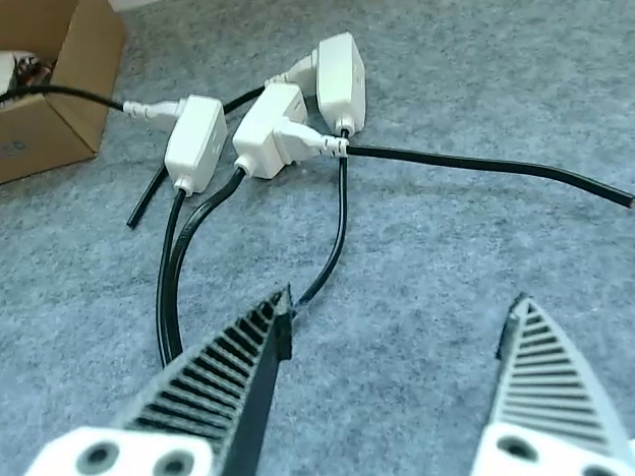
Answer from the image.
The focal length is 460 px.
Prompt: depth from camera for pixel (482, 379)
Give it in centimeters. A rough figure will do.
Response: Approximately 17 centimeters.

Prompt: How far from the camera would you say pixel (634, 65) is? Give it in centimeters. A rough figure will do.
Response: 23 centimeters, roughly.

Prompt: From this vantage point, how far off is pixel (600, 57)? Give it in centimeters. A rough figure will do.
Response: 24 centimeters from the camera.

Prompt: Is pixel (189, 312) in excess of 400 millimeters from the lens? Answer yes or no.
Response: no

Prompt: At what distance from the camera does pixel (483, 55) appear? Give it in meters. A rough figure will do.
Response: Somewhere near 0.26 meters.

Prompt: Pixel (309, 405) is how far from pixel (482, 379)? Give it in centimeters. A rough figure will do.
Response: Roughly 7 centimeters in a straight line.

